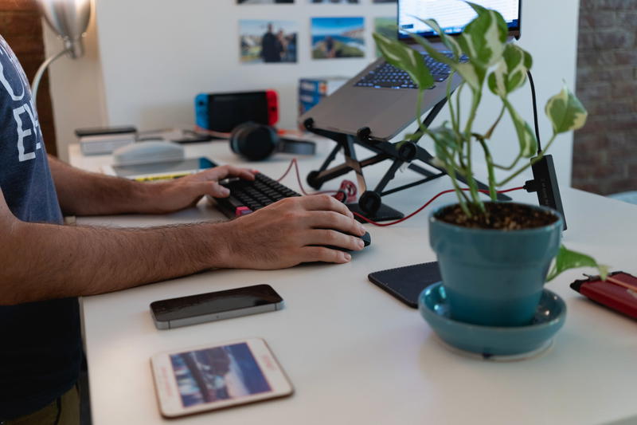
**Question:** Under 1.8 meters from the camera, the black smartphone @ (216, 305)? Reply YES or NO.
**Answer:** YES

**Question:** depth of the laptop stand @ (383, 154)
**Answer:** Approx. 136 centimeters

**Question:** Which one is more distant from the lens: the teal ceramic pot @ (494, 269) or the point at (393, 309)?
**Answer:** The point at (393, 309)

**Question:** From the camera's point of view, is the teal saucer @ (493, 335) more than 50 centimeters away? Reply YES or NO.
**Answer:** YES

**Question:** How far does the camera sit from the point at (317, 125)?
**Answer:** Approx. 148 centimeters

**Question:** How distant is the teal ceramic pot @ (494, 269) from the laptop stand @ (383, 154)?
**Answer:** Approx. 57 centimeters

